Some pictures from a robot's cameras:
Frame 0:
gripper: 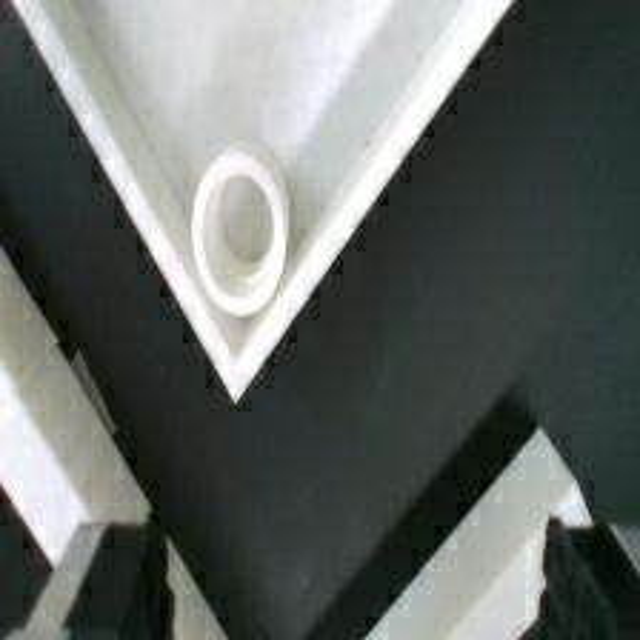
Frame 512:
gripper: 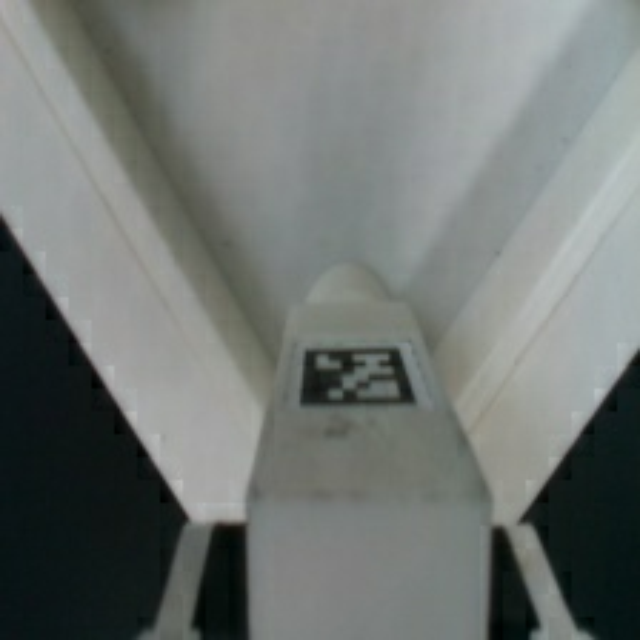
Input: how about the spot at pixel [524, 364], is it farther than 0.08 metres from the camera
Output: Yes
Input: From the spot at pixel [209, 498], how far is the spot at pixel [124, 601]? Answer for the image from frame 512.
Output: Close to 0.058 metres.
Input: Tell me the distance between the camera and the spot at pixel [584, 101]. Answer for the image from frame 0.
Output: 0.181 metres.
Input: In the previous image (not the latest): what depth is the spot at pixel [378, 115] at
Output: Looks like 0.174 metres.
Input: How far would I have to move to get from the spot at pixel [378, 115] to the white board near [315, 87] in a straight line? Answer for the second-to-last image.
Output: ~0.025 metres
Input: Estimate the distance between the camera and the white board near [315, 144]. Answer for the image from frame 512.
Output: About 0.137 metres.
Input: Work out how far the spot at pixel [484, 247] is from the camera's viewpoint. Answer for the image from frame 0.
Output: About 0.189 metres.
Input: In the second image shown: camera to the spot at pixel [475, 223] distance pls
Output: About 0.141 metres.
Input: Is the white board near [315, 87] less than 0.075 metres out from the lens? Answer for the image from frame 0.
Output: No
